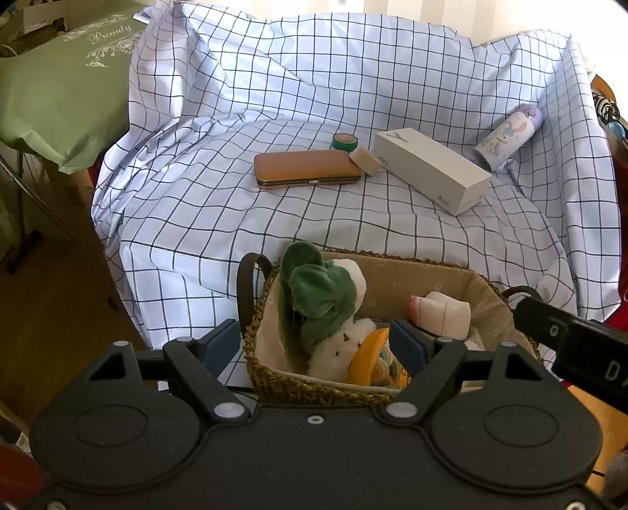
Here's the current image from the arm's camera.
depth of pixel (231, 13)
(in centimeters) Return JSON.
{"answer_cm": 44.1}

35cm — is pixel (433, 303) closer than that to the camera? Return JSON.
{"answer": true}

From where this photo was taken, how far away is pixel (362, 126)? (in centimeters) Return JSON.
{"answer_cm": 58.0}

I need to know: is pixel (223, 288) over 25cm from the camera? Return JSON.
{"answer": true}

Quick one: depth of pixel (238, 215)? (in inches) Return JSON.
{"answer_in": 13.3}

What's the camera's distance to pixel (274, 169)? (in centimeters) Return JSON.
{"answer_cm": 38.6}

